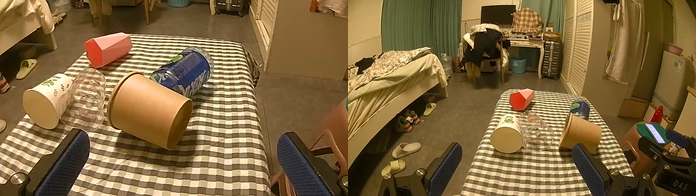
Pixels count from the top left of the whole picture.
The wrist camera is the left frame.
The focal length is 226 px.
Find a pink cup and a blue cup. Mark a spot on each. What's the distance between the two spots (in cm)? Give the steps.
Pink cup: pixel (108, 48), depth ≈ 44.5 cm
Blue cup: pixel (185, 71), depth ≈ 34.5 cm
Difference in the image plane ≈ 16.4 cm
Depth difference = 44.5 - 34.5 = 10.0 cm
Distance = √(difference in the image plane² + depth difference²) = √(16.4² + 10.0²) = 19.2 cm
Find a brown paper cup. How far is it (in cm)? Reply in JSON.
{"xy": [150, 110], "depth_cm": 25.8}
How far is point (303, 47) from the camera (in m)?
1.243
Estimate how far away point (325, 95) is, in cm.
117.2
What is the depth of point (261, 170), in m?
0.251
